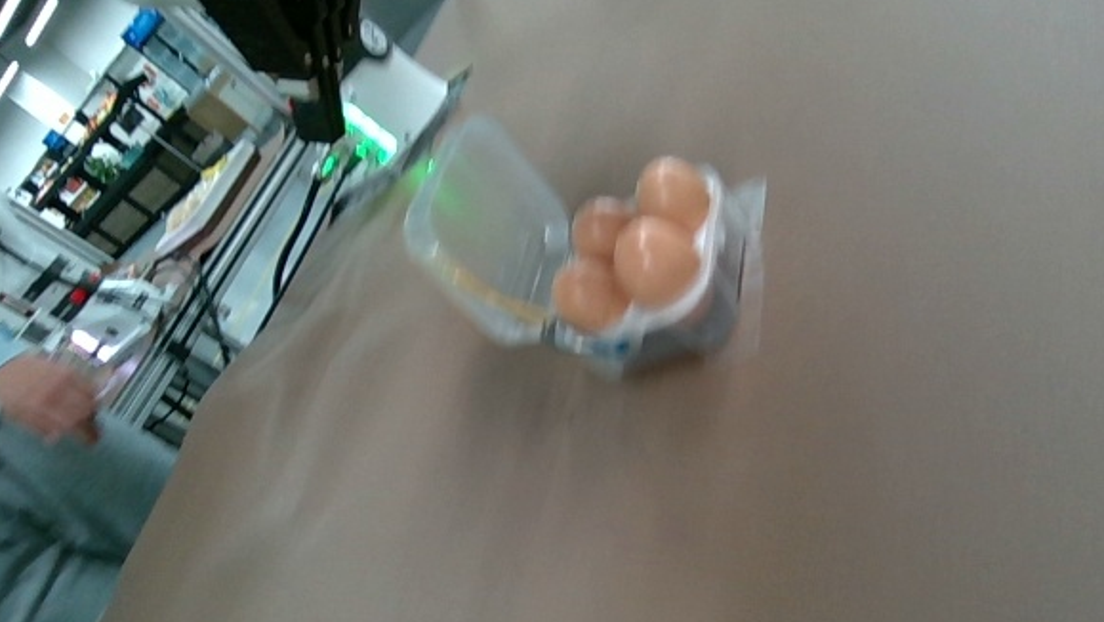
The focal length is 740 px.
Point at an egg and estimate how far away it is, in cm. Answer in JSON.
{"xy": [654, 254], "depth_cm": 36.4}
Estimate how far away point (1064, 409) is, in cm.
24.6
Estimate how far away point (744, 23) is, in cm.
55.3
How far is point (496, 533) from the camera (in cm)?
40.4
